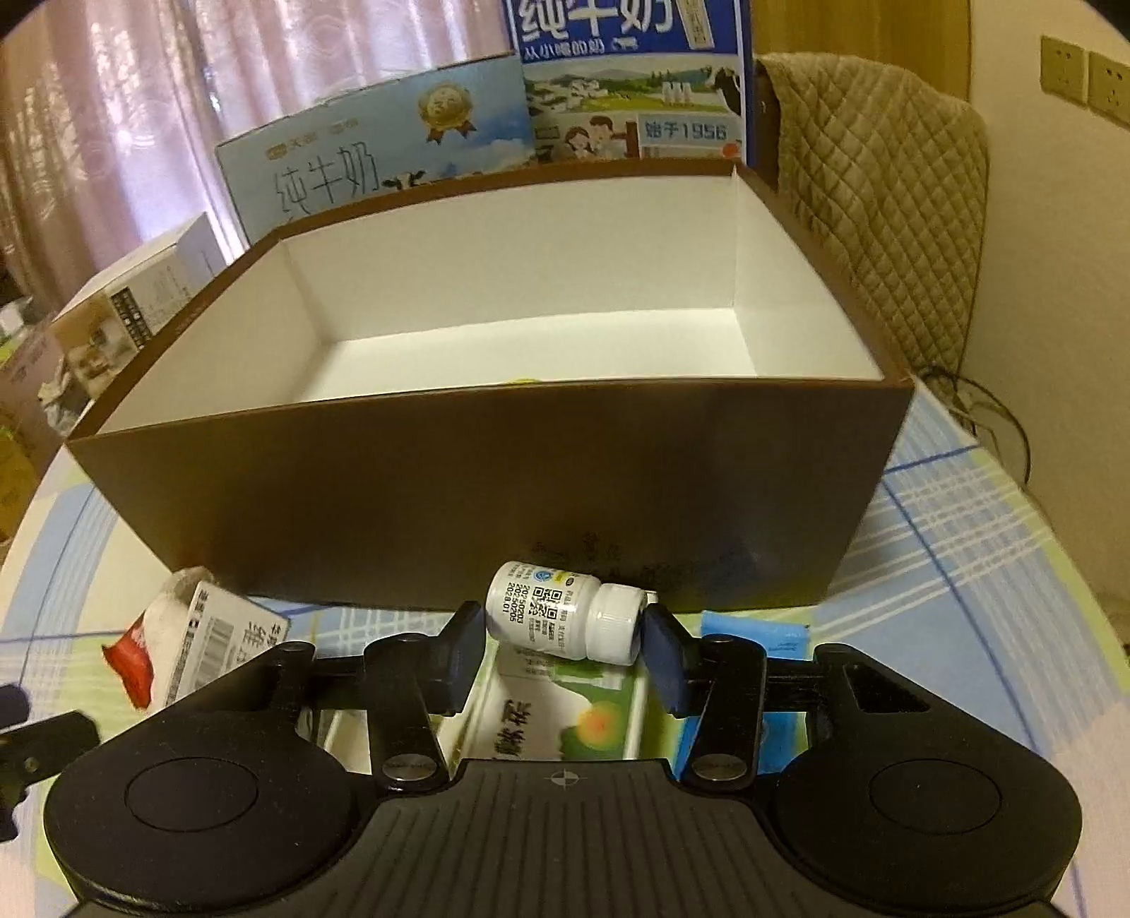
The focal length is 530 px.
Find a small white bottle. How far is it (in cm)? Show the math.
Location: (563, 613)
Endpoints: (556, 654), (572, 572)
Size in pixels = √((572 - 556)² + (654 - 572)²) = 84 px
Physical size ≈ 2.3 cm
Depth = focal length × physical size / size in pixels = 530 × 2.3 / 84 = 14.5 cm
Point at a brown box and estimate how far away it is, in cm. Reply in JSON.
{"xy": [323, 431], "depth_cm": 14.5}
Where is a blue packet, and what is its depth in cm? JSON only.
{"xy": [782, 639], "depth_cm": 19.2}
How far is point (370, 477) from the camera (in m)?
0.159
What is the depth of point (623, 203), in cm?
30.5
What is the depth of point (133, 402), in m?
0.207
